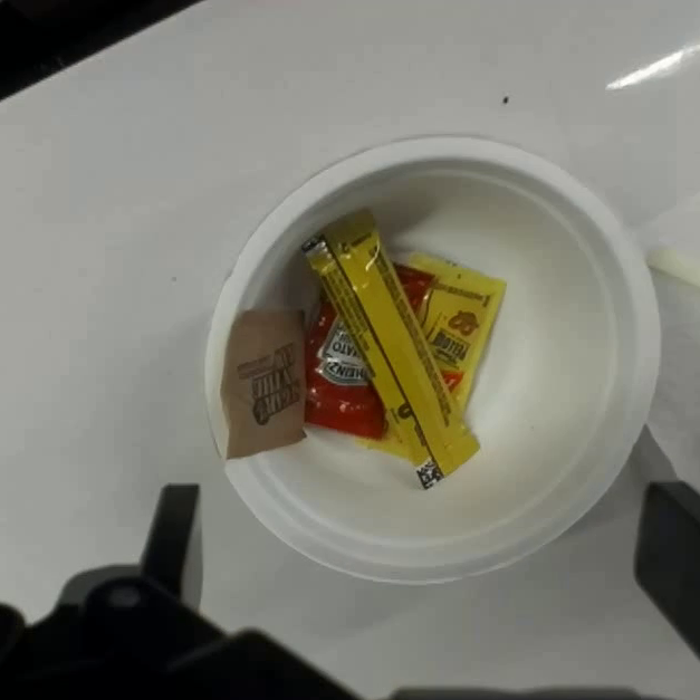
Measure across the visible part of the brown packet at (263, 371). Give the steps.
True size ≈ 4.9 cm
Opposite edges: (263, 308), (263, 451)
Size in pixels = 451 - 308 = 143 px
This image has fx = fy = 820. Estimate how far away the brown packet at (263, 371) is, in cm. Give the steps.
Distance = focal length · true size / size in pixels = 820 · 4.9 / 143 = 28.1 cm
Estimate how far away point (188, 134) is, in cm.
30.0
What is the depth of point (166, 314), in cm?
31.8
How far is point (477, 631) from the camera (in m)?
0.367
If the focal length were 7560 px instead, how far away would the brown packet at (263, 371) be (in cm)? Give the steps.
Distance = focal length · true size / size in pixels = 7560 · 4.9 / 143 = 259.0 cm
